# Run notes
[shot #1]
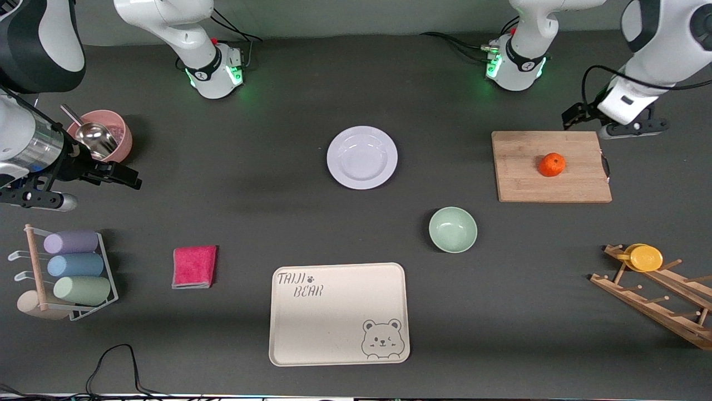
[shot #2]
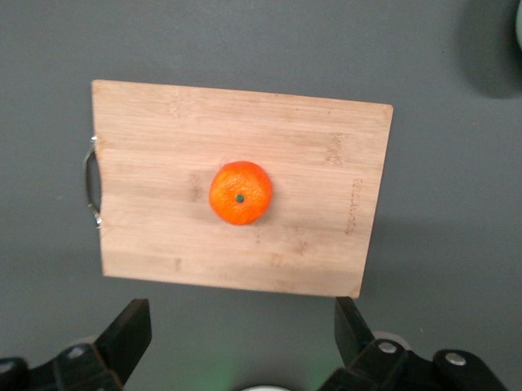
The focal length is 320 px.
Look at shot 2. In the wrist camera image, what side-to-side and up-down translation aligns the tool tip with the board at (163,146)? 10.3 cm to the left, 10.5 cm up.
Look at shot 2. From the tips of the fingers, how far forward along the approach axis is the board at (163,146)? 20.3 cm.
